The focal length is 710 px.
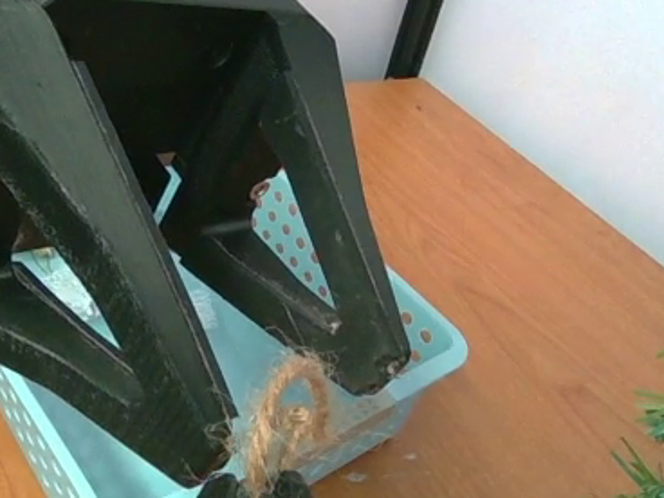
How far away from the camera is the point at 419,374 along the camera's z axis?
34.6cm

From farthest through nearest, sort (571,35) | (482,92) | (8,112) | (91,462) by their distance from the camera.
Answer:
1. (482,92)
2. (571,35)
3. (91,462)
4. (8,112)

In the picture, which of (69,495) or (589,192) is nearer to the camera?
(69,495)

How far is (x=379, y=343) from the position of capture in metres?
0.141

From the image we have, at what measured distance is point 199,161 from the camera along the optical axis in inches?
6.75

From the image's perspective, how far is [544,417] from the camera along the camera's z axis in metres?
0.462

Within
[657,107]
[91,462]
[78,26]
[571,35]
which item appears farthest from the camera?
[571,35]

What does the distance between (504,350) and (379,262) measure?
38.2 centimetres

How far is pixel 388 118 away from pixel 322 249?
0.609m

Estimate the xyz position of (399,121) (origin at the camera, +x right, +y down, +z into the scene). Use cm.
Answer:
(6.8, -13.0, 74.1)

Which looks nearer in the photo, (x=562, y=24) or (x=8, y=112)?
(x=8, y=112)

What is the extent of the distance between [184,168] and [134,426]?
0.272ft

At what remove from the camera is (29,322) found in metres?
0.122

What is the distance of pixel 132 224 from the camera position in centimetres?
10.4

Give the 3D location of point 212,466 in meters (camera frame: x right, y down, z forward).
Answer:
(-0.018, 0.032, 0.103)

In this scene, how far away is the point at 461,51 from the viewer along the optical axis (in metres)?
0.820

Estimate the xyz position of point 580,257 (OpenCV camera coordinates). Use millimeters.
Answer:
(207, 7, 621)

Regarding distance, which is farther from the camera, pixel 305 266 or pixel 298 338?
pixel 305 266

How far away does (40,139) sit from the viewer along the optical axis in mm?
99

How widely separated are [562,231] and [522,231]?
0.136 feet

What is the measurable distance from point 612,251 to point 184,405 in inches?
23.63

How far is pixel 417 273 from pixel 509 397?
12.1 cm

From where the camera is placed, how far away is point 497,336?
513mm
